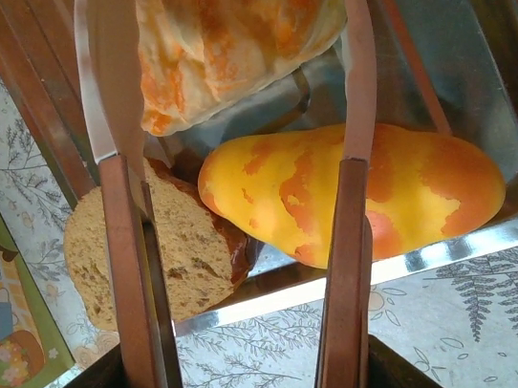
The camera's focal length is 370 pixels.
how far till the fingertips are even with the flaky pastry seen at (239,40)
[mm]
79 mm
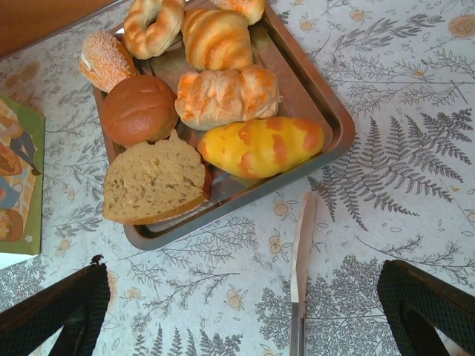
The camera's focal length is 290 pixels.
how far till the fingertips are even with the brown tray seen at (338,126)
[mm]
203 mm
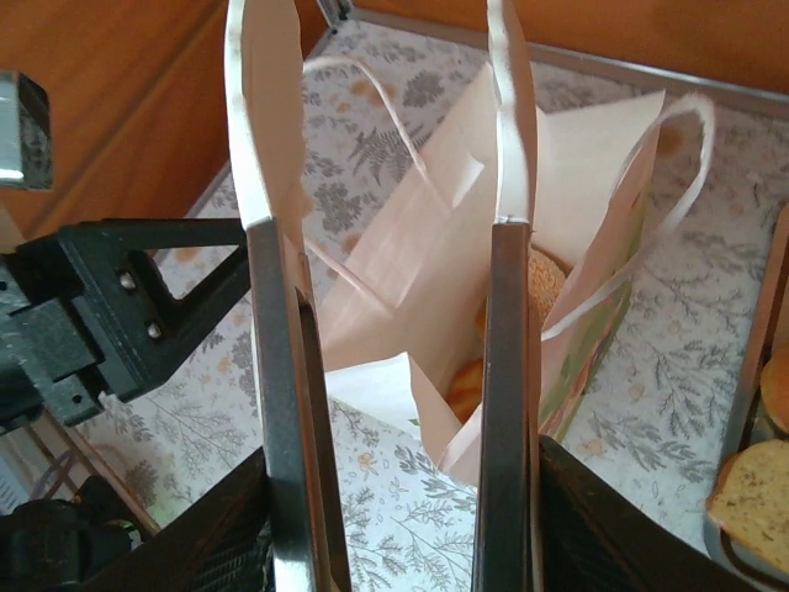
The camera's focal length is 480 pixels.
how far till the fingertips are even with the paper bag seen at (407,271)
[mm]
192 mm
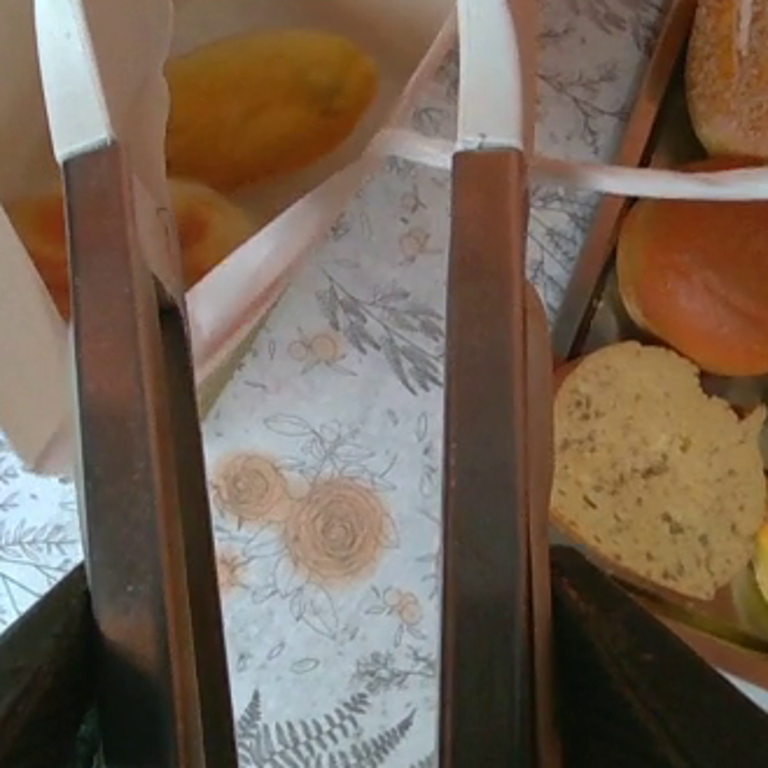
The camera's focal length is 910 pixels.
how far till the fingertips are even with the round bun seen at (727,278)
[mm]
261 mm
